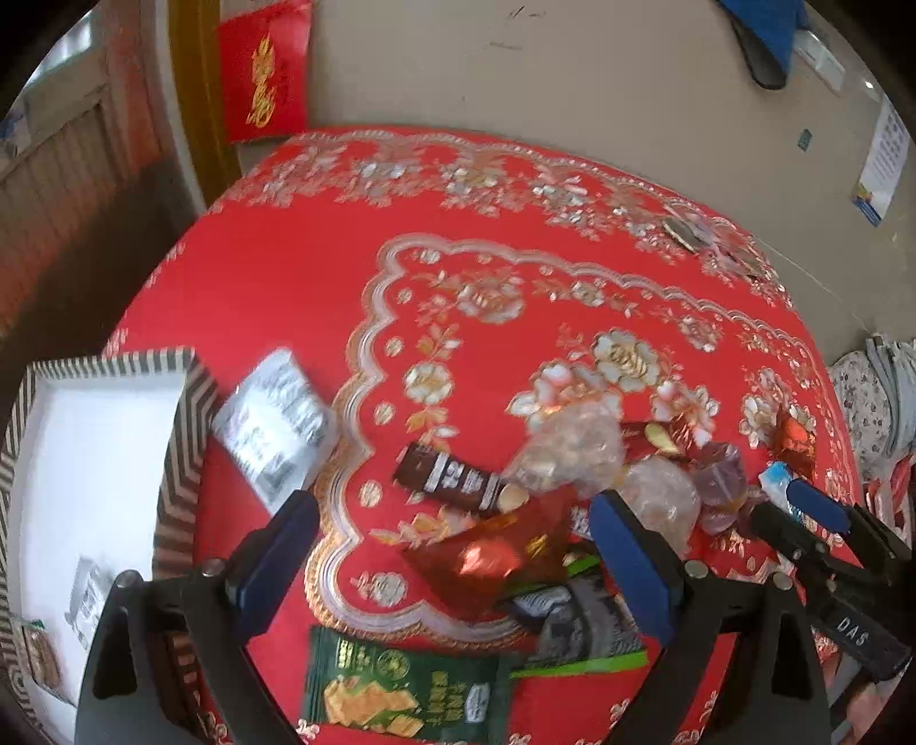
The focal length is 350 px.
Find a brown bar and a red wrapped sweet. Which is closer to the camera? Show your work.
Brown bar: pixel (453, 479), depth ≈ 16.3 cm
Red wrapped sweet: pixel (487, 562), depth ≈ 11.9 cm
Depths: 11.9 < 16.3
Answer: red wrapped sweet
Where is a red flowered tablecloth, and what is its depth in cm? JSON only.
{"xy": [275, 275], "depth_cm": 22.9}
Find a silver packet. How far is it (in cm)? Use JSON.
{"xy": [275, 424], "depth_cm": 15.4}
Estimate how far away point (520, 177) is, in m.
0.352
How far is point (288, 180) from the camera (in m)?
0.307
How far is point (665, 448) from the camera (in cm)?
18.2
